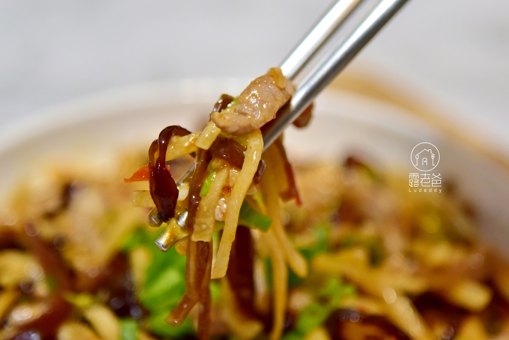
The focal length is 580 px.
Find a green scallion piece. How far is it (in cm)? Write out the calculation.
Location: (253, 217)
Opposite edges: (240, 209), (268, 227)
Span in pixels = √((268 − 240)² + (227 − 209)²) = 33 px
Real span ≈ 1.0 cm
Depth = focal length × real span / span in pixels = 580 × 1.0 / 33 = 17.6 cm
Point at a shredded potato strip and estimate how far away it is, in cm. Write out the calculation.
Location: (238, 201)
Opposite edges: (216, 278), (258, 129)
Span in pixels = √((258 − 216)² + (278 − 129)²) = 155 px
Real span ≈ 4.2 cm
Depth = focal length × real span / span in pixels = 580 × 4.2 / 155 = 15.7 cm
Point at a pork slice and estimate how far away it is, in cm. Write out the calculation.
Location: (256, 103)
Opposite edges: (222, 130), (287, 80)
Span in pixels = √((287 − 222)² + (130 − 80)²) = 82 px
Real span ≈ 2.2 cm
Depth = focal length × real span / span in pixels = 580 × 2.2 / 82 = 15.6 cm
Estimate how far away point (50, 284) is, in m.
0.241
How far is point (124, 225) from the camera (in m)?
0.263
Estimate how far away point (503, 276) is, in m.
0.257
